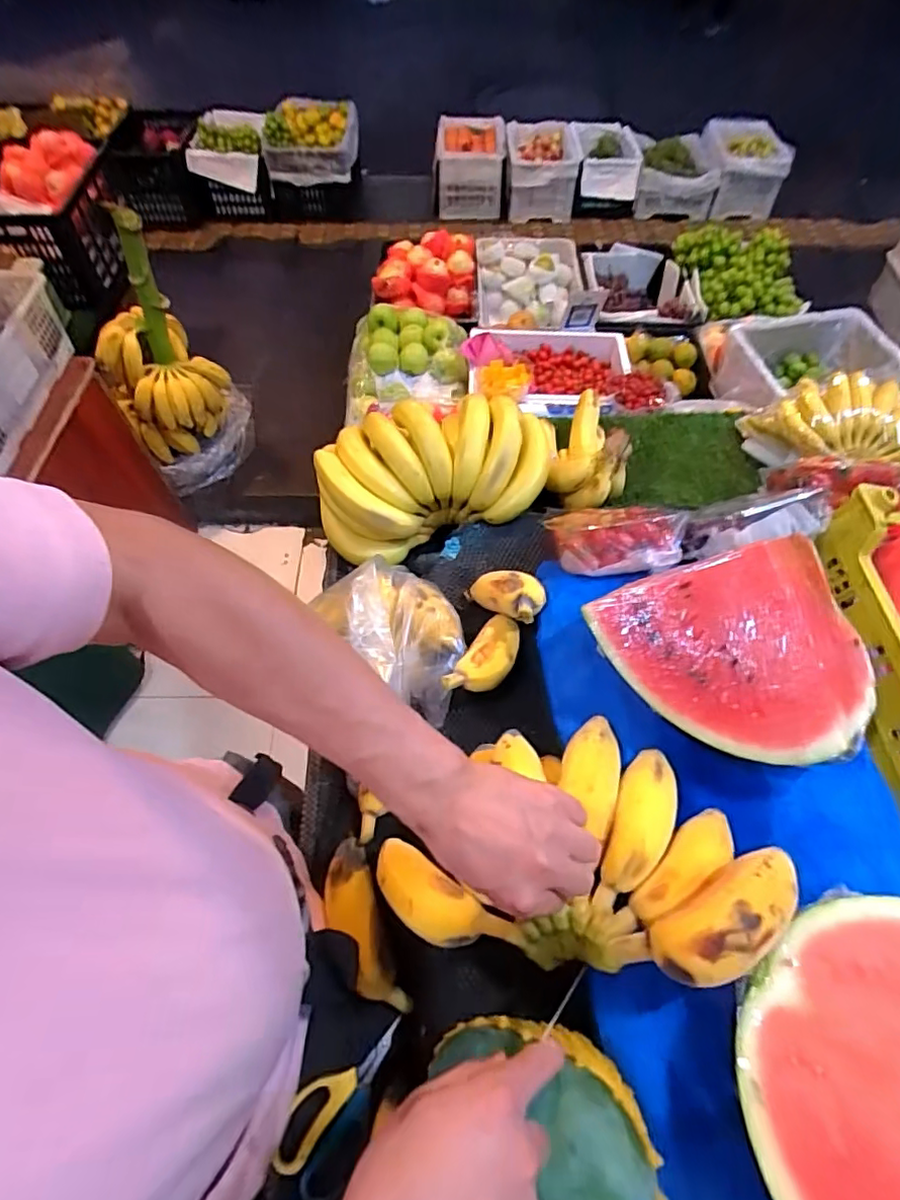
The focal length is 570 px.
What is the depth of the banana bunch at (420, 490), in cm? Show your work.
Opposite edges: (321, 518), (554, 430)
Real size ≈ 30.8 cm
Apparent size = √((554 - 321)² + (518 - 430)²) = 249 px
Depth = focal length · real size / apparent size = 570 · 30.8 / 249 = 70.5 cm
